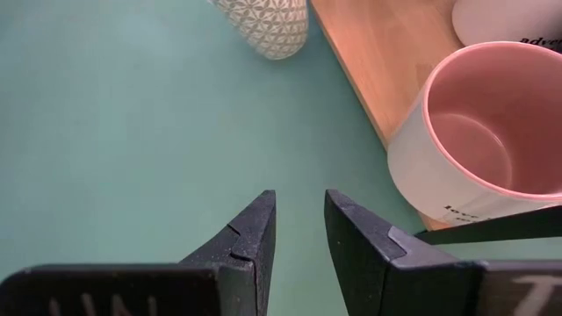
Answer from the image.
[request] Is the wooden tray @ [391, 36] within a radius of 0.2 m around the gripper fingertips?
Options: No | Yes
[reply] No
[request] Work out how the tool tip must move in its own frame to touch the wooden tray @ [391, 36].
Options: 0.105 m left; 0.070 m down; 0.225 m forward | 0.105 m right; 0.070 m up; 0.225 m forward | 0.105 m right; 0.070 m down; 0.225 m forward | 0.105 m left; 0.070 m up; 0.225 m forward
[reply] 0.105 m right; 0.070 m up; 0.225 m forward
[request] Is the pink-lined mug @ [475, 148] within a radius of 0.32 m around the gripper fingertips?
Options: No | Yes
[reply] Yes
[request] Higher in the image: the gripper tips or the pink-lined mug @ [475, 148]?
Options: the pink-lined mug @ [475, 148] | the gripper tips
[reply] the pink-lined mug @ [475, 148]
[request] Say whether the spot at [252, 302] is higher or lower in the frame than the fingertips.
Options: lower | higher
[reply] lower
